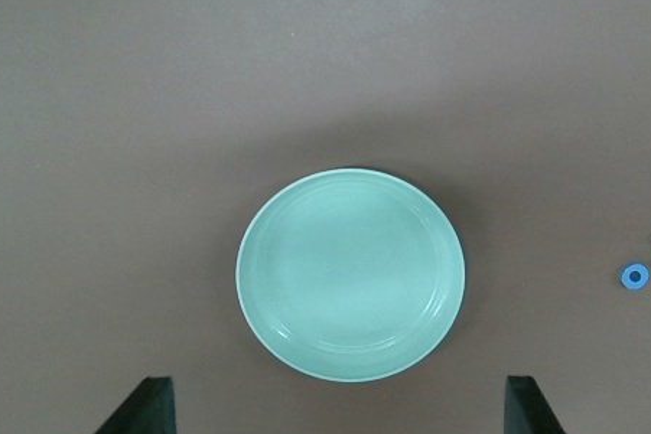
The approach depth from the fingertips to the green plate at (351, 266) is about 0.34 meters.
